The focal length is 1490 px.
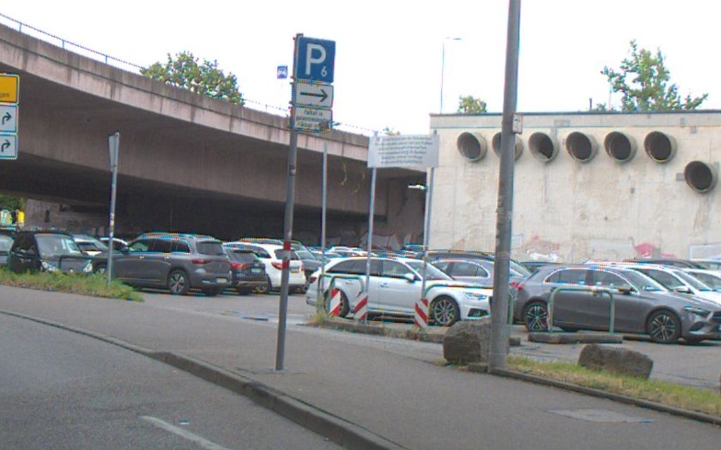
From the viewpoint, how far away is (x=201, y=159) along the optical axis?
7063cm

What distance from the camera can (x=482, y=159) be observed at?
5924 centimetres

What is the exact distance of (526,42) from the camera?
15900 mm

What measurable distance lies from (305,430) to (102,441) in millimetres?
1704

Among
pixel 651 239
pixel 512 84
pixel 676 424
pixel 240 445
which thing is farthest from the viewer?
pixel 651 239

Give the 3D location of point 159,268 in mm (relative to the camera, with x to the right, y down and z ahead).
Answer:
(-5851, 1204, 43057)

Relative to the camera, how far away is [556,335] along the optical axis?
94.4 ft

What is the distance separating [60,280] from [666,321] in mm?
12735

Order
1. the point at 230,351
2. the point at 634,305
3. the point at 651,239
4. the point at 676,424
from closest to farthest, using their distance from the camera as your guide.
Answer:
the point at 676,424 < the point at 230,351 < the point at 634,305 < the point at 651,239

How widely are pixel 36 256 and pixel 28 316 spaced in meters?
13.6

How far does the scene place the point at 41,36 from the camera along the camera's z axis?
53410 mm

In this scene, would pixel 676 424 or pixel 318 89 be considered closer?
pixel 676 424

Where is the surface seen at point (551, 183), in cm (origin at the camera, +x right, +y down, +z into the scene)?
(722, -150, 5798)

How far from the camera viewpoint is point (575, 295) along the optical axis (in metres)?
31.3

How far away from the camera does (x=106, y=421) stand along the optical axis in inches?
473

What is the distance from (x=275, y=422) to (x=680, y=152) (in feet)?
148

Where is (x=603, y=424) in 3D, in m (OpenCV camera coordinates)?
(1.83, 1.45, 11.51)

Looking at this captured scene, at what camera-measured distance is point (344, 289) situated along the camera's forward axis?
34173 mm

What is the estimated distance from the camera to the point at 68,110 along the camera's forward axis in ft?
199

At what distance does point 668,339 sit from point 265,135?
130 feet

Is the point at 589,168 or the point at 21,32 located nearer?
the point at 21,32

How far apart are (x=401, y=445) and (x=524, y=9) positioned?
698 cm

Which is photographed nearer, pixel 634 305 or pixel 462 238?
pixel 634 305
